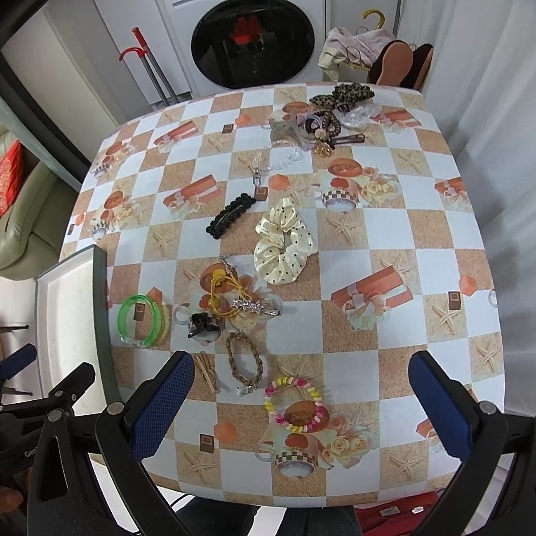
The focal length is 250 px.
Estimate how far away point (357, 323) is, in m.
0.298
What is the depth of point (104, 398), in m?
0.274
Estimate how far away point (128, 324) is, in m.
0.310
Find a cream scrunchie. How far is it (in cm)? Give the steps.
Position in the image: (276, 266)
Edge pixels: (264, 216), (297, 277)
Span in the image = sqrt((297 - 264)**2 + (277 - 216)**2) = 69 px
True span ~ 8.5 cm
Depth = focal length * true span / span in the image = 250 * 8.5 / 69 = 30.8 cm
